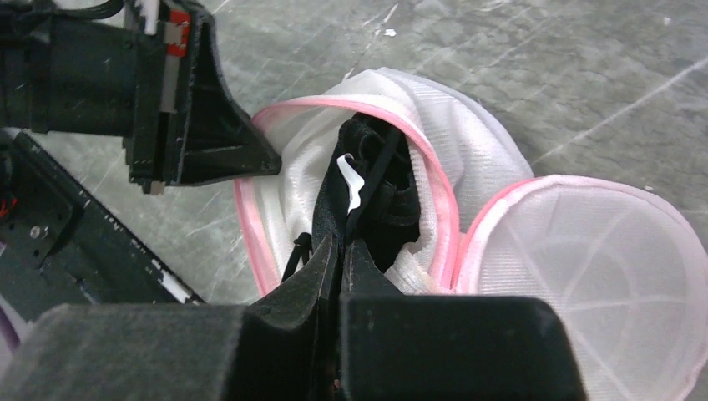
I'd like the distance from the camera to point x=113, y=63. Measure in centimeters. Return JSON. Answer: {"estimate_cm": 17.1}
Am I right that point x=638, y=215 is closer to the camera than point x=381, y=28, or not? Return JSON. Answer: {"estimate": true}
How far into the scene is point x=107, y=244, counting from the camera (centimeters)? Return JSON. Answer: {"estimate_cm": 31.4}
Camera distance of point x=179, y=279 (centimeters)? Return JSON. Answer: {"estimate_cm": 29.6}
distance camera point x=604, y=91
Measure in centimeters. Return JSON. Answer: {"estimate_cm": 23.3}
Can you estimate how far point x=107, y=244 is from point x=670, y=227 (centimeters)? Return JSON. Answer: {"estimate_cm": 40.6}
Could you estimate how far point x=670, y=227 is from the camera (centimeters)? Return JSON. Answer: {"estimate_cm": 19.0}
